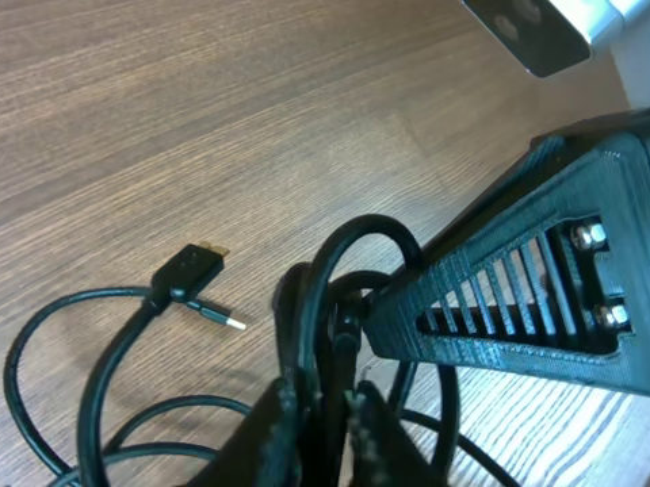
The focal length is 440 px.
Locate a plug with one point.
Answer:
(187,271)

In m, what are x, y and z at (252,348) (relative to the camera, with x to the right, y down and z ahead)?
(-0.050, 0.072, 0.301)

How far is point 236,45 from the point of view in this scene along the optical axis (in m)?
0.359

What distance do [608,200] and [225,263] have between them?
25.2 centimetres

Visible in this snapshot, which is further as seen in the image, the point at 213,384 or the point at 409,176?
the point at 409,176

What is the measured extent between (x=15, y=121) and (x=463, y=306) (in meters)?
0.303

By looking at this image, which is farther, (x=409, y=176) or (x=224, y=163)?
(x=409, y=176)

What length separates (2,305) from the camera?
25.4cm

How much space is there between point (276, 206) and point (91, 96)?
0.149 m

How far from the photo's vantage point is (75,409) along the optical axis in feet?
0.831

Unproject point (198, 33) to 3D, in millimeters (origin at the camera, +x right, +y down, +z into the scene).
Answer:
(-101, -168, 349)

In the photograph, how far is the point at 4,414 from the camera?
0.241m

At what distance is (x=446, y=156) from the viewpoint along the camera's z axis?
41.5 cm

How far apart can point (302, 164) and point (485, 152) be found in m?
0.199

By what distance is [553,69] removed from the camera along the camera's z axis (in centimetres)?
12.7

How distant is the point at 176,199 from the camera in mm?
308

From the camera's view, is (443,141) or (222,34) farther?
(443,141)

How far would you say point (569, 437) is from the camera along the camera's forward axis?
385mm
